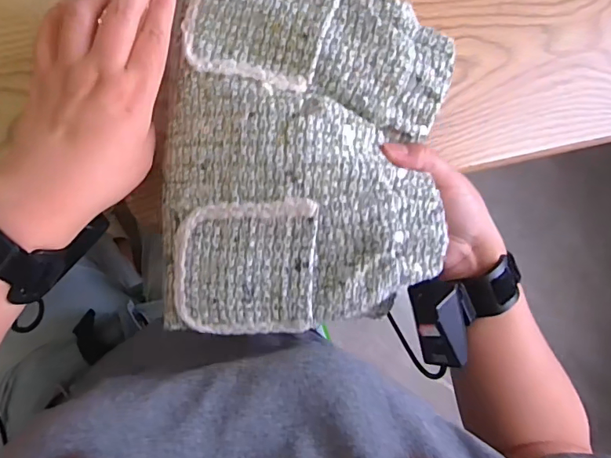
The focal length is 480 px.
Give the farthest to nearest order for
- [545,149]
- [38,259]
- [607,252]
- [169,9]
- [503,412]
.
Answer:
[607,252]
[545,149]
[503,412]
[169,9]
[38,259]

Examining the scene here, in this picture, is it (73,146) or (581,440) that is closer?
(73,146)

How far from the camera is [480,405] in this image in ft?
1.330

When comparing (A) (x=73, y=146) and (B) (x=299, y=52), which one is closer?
(A) (x=73, y=146)

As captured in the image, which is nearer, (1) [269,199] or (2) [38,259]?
(2) [38,259]

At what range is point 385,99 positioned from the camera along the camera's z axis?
1.034 feet

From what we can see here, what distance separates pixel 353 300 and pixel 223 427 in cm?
11.1

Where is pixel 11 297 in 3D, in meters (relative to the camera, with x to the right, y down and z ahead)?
(-0.165, 0.038, 0.255)

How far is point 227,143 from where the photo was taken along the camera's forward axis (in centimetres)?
29.8

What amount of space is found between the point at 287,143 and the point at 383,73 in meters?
0.076

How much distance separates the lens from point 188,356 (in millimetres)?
362

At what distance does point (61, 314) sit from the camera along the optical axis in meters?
0.537

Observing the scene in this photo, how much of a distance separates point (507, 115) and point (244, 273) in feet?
0.903

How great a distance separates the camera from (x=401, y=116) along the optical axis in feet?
1.062

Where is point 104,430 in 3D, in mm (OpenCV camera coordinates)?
(-105, 105, 239)

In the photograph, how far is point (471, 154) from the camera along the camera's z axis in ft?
1.381

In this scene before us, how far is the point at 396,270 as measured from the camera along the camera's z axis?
306 millimetres

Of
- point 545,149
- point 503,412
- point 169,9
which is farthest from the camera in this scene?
point 545,149

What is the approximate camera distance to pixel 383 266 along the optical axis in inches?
12.05

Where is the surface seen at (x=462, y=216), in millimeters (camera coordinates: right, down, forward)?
(108, -8, 344)

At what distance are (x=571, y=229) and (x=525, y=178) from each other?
7.30 inches

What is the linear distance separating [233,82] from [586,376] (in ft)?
4.671

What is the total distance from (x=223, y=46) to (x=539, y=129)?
0.929 ft
